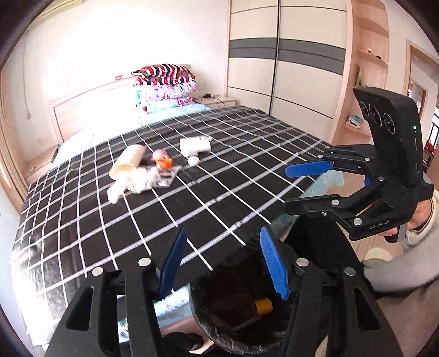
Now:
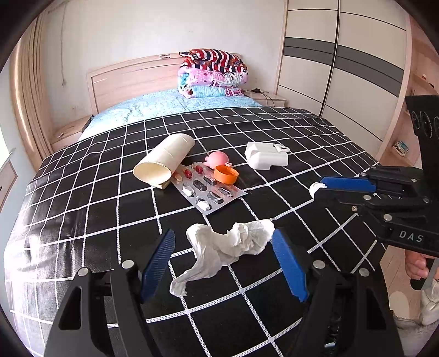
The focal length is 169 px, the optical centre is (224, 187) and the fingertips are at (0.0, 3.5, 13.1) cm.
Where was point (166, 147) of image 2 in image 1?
[126, 155]
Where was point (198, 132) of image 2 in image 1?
[148, 141]
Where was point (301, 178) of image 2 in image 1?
[223, 156]
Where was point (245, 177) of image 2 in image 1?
[180, 163]
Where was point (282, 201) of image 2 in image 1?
[203, 171]
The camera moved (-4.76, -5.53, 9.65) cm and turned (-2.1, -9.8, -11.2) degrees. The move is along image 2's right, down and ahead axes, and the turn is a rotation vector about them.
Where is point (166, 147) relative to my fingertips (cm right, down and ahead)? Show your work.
Match in image 1: (126, 155)
Lens distortion: too large to triangulate
Estimated depth: about 20.9 cm
Right of the camera: about -7.5 cm
Down from the camera: about -5.4 cm
From the fingertips = (right, down, depth) - fingertips = (-7.5, -5.4, 20.9) - (0.0, 3.5, 13.1) = (-7.5, -8.9, 7.8) cm
Is that point where the fingertips would close? no
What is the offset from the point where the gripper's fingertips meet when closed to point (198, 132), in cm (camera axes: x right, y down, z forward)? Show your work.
Match in image 1: (148, 141)
Lens distortion: too large to triangulate
Estimated depth: about 32.1 cm
Right of the camera: about -5.1 cm
Down from the camera: about -11.0 cm
From the fingertips = (right, down, depth) - fingertips = (-5.1, -11.0, 32.1) - (0.0, 3.5, 13.1) = (-5.1, -14.5, 19.0) cm
Is that point where the fingertips would close? no
